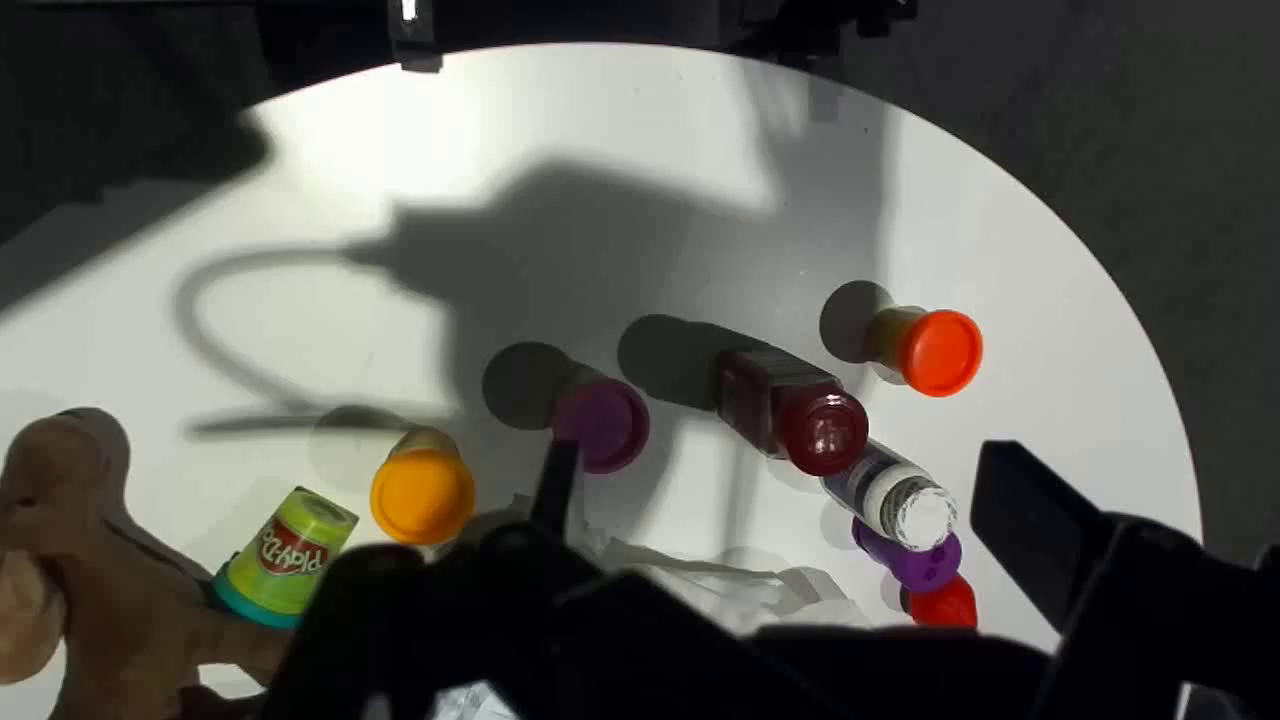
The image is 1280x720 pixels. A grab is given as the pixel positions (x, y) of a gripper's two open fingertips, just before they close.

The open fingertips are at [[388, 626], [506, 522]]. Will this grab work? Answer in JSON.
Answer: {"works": false, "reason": "misses"}

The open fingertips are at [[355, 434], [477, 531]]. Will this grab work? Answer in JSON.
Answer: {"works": true}

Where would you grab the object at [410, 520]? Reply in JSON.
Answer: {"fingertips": [[353, 473], [493, 479]]}

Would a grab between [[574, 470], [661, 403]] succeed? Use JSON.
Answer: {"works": true}

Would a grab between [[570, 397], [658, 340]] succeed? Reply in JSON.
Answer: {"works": false, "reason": "finger_hits_object"}

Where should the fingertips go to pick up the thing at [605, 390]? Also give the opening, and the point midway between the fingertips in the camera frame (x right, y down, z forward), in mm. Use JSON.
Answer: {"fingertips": [[561, 434], [648, 378]], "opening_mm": 57, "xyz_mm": [-21, 23, 401]}

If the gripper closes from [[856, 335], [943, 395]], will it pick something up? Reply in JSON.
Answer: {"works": true}

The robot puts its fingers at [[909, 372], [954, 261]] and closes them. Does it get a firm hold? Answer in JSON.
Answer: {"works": false, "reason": "finger_hits_object"}

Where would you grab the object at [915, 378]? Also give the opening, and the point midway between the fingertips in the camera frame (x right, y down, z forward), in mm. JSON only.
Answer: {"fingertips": [[893, 398], [939, 289]], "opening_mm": 72, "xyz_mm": [168, -12, 451]}

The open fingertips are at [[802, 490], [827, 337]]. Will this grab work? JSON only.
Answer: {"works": true}

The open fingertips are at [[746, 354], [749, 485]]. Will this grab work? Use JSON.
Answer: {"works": false, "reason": "slips"}

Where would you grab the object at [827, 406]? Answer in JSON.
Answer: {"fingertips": [[776, 493], [840, 338]]}

